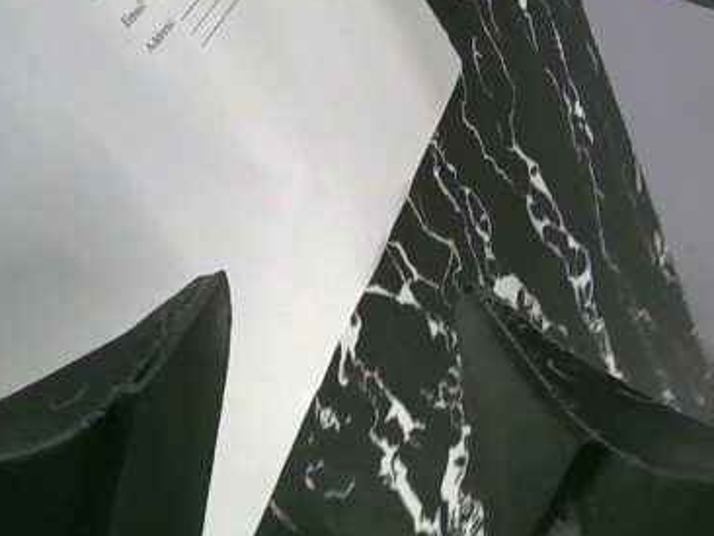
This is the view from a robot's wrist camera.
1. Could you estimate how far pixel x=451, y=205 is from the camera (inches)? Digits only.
11.5
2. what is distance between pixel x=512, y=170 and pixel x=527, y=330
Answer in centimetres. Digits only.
22.3
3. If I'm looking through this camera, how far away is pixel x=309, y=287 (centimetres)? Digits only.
23.1
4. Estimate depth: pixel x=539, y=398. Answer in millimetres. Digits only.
90
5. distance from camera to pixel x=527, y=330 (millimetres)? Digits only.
116
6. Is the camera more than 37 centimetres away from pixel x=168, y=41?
No
